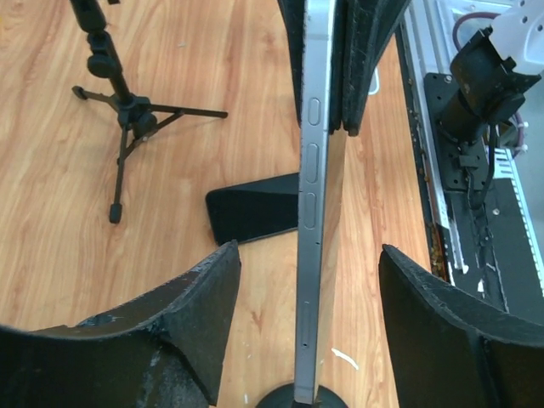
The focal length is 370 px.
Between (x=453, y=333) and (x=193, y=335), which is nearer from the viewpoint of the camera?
(x=453, y=333)

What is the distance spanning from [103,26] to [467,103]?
15.89 inches

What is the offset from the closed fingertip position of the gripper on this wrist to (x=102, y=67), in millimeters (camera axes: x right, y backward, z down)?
(-158, -180, -135)

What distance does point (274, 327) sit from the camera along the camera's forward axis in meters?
0.387

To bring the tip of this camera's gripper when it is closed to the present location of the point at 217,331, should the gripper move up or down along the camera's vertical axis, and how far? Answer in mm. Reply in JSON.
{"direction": "down", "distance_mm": 19}

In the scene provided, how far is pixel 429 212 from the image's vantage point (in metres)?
0.459

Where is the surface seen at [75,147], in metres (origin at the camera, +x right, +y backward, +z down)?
(-0.233, -0.464, -0.067)

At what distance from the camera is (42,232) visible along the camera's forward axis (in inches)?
16.51

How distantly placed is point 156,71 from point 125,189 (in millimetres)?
180

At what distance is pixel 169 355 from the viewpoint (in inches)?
2.96

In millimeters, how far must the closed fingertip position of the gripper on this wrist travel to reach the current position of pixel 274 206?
288

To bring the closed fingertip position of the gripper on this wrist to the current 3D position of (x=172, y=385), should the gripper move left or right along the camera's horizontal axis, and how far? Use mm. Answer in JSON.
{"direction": "left", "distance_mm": 35}

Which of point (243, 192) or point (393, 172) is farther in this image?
point (393, 172)

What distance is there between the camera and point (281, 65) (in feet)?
1.765

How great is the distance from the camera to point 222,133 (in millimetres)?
484

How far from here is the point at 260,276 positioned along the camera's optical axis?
16.09 inches

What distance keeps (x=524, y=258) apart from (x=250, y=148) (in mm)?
375

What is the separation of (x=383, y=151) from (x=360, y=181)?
0.196 ft

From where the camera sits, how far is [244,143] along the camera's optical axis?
1.573 ft

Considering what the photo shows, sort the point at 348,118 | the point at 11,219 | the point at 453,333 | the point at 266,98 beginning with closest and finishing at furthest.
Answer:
the point at 453,333
the point at 348,118
the point at 11,219
the point at 266,98

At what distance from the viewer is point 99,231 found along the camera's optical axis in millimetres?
422

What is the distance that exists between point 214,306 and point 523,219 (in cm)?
48.8

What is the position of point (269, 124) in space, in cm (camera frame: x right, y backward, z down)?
(-0.2, -49.3, -10.6)

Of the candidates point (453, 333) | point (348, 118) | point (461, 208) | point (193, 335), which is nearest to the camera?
point (453, 333)

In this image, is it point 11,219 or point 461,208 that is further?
point 461,208

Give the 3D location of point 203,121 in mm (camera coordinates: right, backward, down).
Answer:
(-87, -490, -108)

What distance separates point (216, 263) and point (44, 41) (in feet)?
1.825
